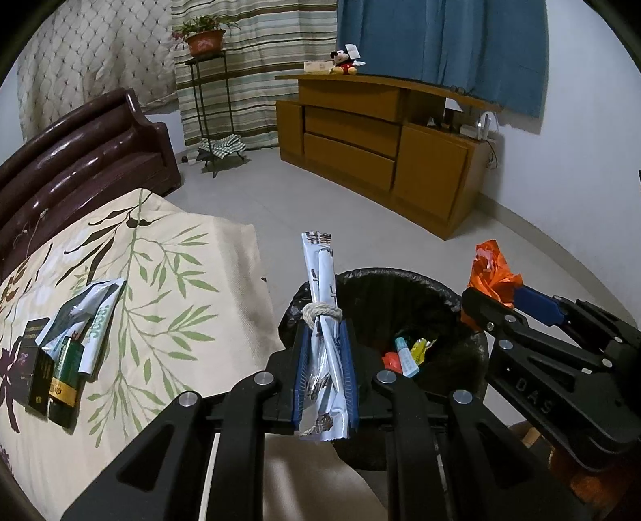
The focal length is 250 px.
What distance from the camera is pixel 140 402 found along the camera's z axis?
0.101 metres

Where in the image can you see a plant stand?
(206, 57)

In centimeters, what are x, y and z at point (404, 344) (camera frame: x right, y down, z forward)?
(12.2, 12.1, 33.4)

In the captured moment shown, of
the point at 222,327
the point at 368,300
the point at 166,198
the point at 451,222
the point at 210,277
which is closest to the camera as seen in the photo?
the point at 222,327

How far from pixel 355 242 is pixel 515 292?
3.234ft

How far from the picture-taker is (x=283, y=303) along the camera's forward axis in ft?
2.883

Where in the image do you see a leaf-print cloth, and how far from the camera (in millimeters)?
[166,288], 163 millimeters

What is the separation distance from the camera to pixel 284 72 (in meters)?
1.554

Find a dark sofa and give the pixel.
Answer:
(77, 166)

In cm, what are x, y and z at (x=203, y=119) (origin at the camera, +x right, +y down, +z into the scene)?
(-90.6, -110.1, 155.6)

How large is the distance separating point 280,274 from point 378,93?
0.904 m

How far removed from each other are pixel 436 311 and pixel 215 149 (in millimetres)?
1863

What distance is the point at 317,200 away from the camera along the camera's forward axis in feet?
4.487

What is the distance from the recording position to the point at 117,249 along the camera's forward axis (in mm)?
209

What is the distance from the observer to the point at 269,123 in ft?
6.155

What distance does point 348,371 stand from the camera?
0.271ft

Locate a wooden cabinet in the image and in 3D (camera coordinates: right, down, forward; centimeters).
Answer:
(381,150), at (29.7, -53.8, 110.8)

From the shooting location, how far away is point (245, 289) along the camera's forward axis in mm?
183

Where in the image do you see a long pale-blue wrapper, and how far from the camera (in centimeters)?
[323, 288], 12.7 centimeters

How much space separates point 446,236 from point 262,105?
1727 millimetres

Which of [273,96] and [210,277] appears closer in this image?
[210,277]

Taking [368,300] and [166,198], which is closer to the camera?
[368,300]

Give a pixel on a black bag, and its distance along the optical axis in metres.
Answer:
(406,288), 0.316 metres
